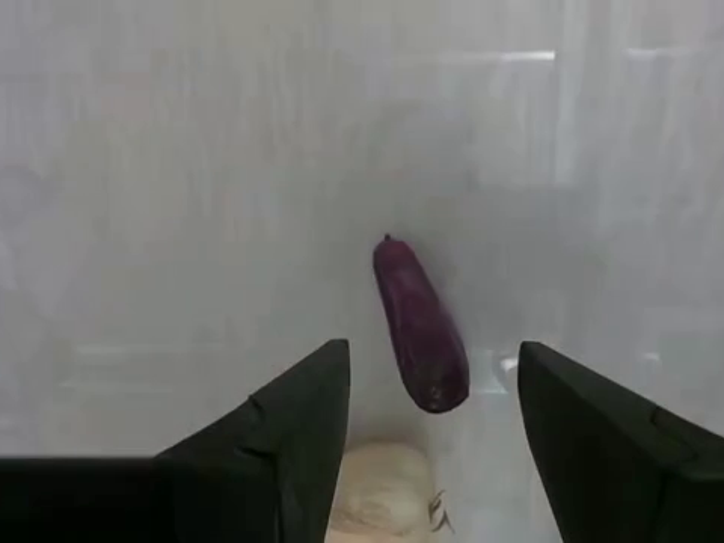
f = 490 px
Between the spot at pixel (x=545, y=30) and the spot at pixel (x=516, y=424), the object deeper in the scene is the spot at pixel (x=516, y=424).
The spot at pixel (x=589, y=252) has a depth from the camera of 159mm.
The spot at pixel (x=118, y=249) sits 182mm from the camera.
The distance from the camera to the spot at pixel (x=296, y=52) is 157mm.
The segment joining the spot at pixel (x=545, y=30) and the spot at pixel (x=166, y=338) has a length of 169mm.
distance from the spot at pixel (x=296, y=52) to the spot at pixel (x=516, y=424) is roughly 151mm
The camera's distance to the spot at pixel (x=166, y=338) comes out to 188mm.
